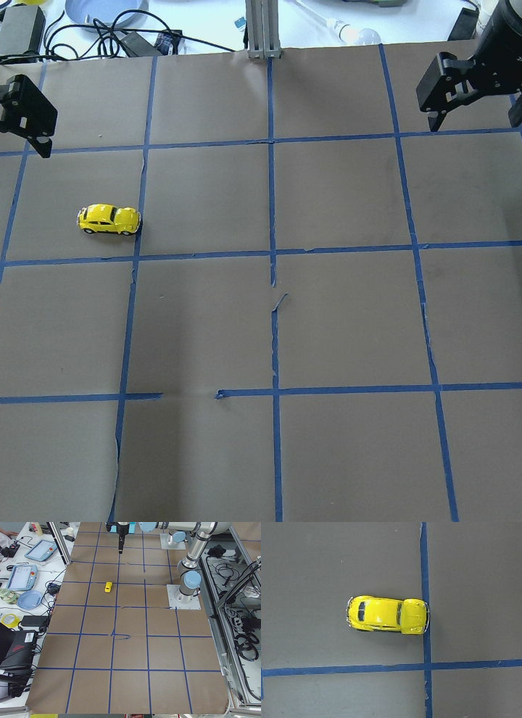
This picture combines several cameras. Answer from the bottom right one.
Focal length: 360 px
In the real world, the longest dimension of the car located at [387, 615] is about 4 inches.
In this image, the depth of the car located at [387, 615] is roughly 18 inches.
